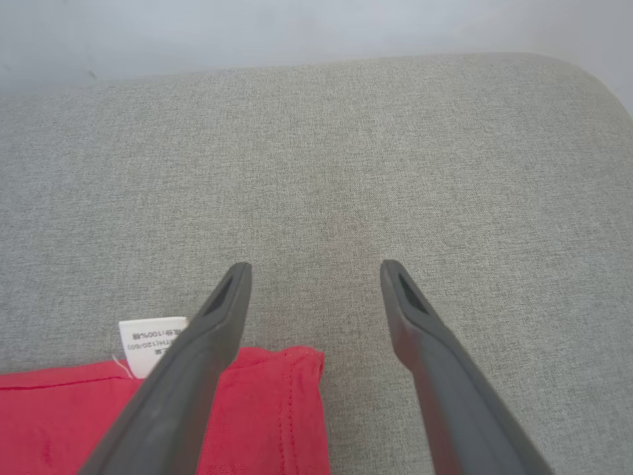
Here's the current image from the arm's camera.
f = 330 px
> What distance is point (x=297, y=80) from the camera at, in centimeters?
24.5 cm
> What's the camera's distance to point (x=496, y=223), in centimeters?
18.3 cm
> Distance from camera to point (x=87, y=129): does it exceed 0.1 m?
Yes
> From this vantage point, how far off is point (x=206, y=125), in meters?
0.222 m
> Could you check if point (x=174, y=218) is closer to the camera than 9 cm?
No
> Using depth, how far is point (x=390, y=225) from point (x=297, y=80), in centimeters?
13.7 cm
